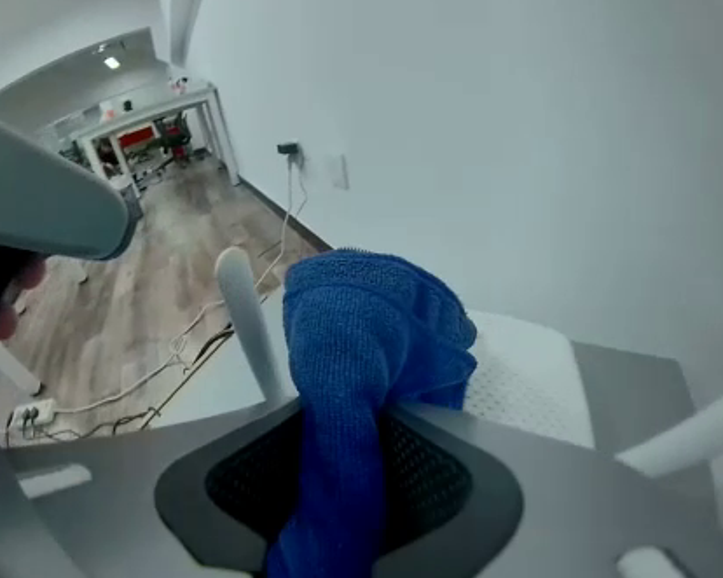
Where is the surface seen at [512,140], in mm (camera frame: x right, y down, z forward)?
(192, -184, 279)

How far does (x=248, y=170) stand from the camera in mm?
1472

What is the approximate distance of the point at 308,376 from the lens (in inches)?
3.72

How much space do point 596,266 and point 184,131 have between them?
14.064ft

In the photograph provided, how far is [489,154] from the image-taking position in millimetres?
315

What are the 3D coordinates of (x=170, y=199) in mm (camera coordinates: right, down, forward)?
(-1561, -715, 1789)

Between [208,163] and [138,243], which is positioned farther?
[208,163]

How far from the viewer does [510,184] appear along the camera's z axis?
31.2 cm

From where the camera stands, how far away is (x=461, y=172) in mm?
367

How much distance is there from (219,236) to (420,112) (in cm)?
116.5

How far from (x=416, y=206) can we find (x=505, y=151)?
8.22 inches

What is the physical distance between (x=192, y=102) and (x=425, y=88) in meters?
1.934

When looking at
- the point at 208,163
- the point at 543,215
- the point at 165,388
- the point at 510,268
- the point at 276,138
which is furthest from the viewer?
the point at 208,163

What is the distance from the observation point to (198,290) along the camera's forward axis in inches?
35.23

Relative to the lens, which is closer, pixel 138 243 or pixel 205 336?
pixel 205 336

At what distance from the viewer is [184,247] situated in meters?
1.165

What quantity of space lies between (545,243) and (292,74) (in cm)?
76.0

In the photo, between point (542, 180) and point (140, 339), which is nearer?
point (542, 180)

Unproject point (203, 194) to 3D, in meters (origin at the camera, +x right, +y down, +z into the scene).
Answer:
(-1.216, -0.718, 1.764)

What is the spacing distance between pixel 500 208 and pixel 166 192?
8.727 ft

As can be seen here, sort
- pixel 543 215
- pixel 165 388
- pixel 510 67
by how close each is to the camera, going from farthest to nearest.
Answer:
pixel 165 388 > pixel 543 215 > pixel 510 67

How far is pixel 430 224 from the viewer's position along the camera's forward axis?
18.73 inches

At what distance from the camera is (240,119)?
3.944 ft
